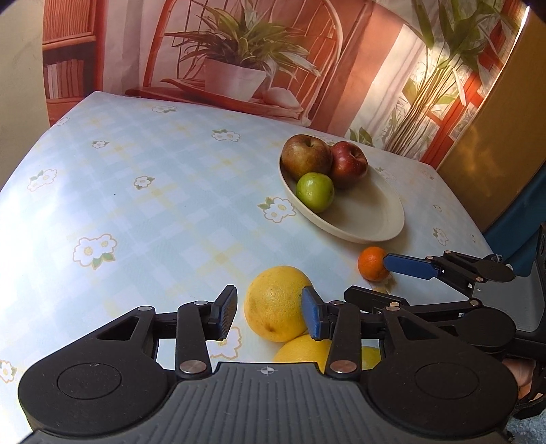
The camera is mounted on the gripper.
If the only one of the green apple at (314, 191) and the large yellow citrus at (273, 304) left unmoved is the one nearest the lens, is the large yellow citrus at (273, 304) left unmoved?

Yes.

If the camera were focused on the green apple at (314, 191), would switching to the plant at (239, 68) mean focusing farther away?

Yes.

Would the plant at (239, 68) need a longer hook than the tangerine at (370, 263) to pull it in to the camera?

Yes.

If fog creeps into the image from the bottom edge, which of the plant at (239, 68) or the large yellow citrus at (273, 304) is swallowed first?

The large yellow citrus.

